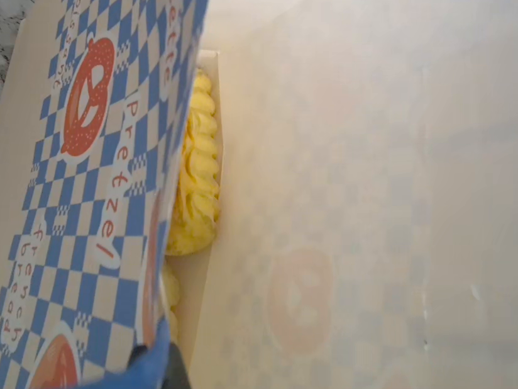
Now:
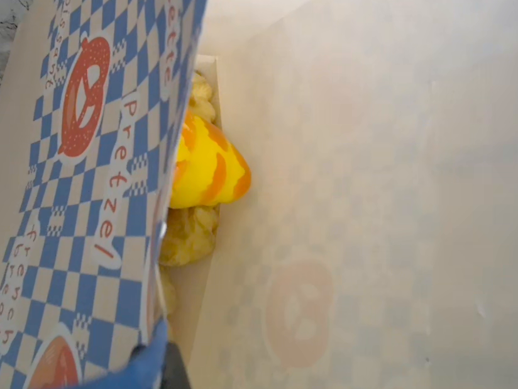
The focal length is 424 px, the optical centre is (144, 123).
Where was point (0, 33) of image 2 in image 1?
[10, 28]
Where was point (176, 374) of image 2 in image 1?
on the gripper
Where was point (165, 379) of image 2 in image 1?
on the gripper
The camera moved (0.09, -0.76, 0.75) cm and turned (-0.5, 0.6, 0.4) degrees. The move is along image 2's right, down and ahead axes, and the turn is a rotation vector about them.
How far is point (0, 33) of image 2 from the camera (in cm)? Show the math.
Same point in image 1: (10, 28)
Lens distortion: small, but non-square pixels can throw off triangulation
Estimated depth ≈ 32.9 cm
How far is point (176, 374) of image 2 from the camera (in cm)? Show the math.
Same point in image 1: it moves with the camera, so can't triangulate
Estimated depth ≈ 7.9 cm
